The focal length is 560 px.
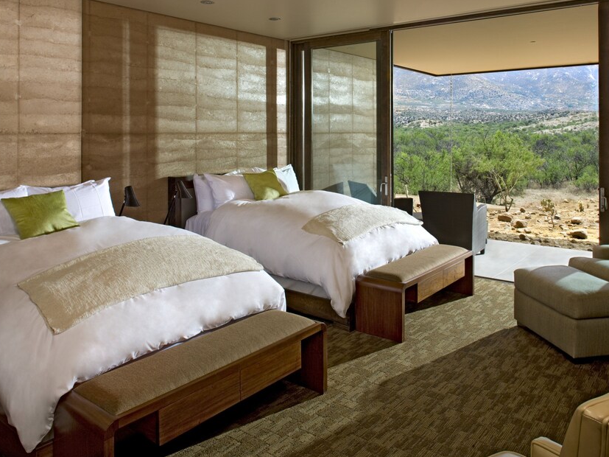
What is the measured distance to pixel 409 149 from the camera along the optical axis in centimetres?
1148

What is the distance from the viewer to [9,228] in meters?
3.66

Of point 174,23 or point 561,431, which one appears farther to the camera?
point 174,23

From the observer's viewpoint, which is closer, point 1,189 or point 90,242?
point 90,242

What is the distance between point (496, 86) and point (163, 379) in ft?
33.4

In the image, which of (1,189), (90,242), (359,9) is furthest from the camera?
(359,9)

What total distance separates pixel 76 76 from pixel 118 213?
1206 mm

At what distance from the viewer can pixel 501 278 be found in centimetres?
569

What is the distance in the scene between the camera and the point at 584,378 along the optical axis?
3.15 m

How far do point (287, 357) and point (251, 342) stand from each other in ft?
0.90

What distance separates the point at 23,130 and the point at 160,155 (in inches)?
50.4

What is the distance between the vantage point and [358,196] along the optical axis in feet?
20.6

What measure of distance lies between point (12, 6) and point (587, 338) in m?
4.64

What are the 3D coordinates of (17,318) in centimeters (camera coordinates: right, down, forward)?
(-126, 39, 249)

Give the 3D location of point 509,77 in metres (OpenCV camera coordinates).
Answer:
(4.01, -2.93, 10.74)

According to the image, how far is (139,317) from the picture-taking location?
2.62 metres

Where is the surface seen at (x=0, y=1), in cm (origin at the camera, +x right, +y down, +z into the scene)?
(-225, -168, 420)

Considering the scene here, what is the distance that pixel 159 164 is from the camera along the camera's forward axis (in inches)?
213

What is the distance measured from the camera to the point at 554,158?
1035cm

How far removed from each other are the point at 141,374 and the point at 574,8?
490cm

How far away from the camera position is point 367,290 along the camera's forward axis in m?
3.91

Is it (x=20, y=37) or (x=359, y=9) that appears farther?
(x=359, y=9)

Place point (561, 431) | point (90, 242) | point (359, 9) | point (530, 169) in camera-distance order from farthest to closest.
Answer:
point (530, 169)
point (359, 9)
point (90, 242)
point (561, 431)
